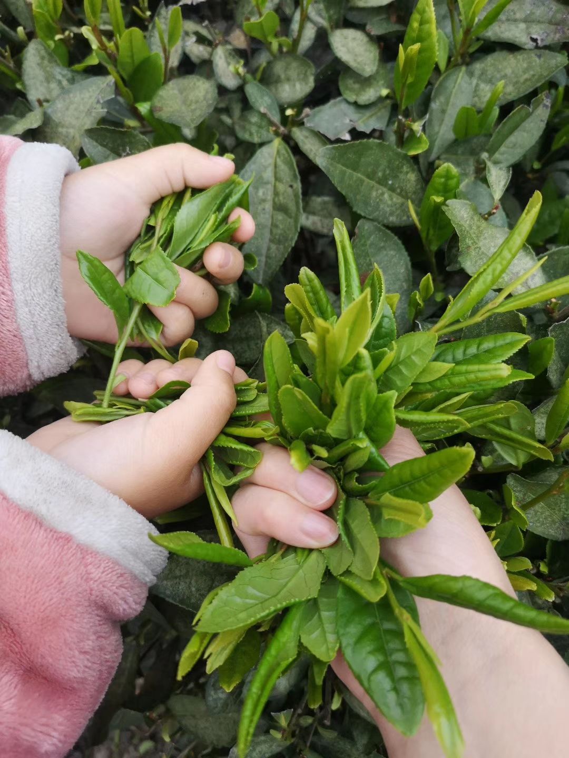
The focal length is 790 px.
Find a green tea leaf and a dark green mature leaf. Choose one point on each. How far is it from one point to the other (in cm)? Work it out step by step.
Green tea leaf: at (264, 591), depth ≈ 27.0 cm
Dark green mature leaf: at (380, 658), depth ≈ 25.3 cm
Gap in the image plane ≈ 4.1 cm
Depth gap = 27.0 − 25.3 = 1.7 cm
Distance = √(gap in the image plane² + depth gap²) = √(4.1² + 1.7²) = 4.4 cm
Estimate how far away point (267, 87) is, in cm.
40.3
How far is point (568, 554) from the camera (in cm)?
36.1
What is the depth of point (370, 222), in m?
0.37
